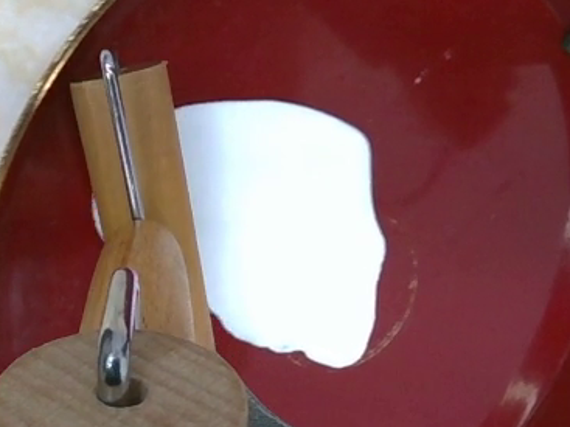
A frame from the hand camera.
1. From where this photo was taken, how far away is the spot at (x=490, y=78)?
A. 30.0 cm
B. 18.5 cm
A. 30.0 cm
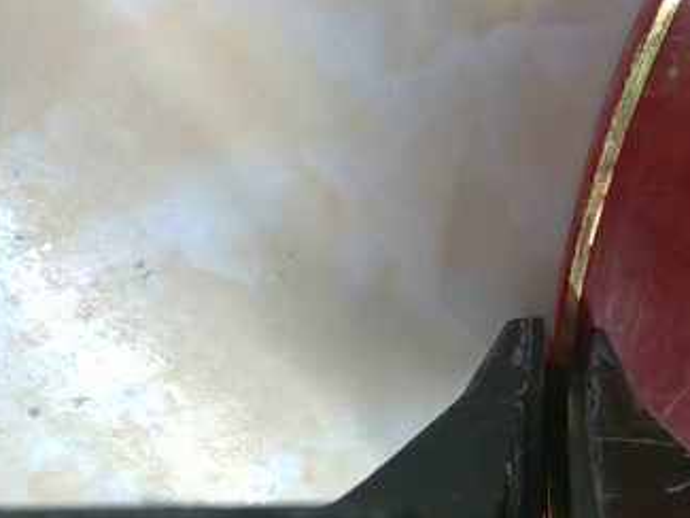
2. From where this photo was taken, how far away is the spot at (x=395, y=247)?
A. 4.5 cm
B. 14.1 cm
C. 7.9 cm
B. 14.1 cm
